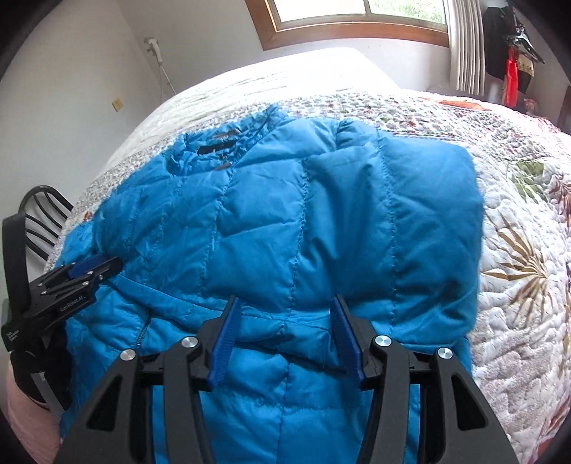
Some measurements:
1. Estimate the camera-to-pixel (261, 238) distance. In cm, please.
The camera is separated from pixel (261, 238) by 14.2 cm.
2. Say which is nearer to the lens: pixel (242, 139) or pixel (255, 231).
Looking at pixel (242, 139) and pixel (255, 231), what sits nearer the lens is pixel (255, 231).
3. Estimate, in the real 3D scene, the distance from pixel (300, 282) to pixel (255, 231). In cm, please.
The real-world distance between pixel (300, 282) and pixel (255, 231) is approximately 4.7 cm.
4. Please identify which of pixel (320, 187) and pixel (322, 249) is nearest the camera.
Between pixel (320, 187) and pixel (322, 249), the lens is nearest to pixel (322, 249).
